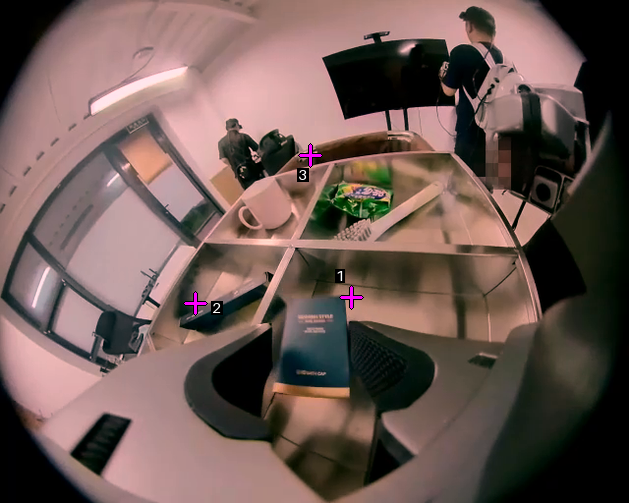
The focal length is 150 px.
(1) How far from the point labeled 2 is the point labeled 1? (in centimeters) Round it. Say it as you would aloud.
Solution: thirty-one centimetres
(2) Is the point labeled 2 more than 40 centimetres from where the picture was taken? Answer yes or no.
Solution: no
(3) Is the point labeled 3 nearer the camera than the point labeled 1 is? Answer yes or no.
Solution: no
